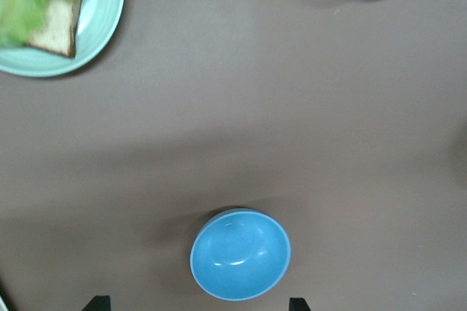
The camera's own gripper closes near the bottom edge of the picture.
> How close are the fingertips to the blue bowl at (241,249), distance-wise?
around 0.28 metres
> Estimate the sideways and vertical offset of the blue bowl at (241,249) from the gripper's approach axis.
right by 0.04 metres / down by 0.05 metres
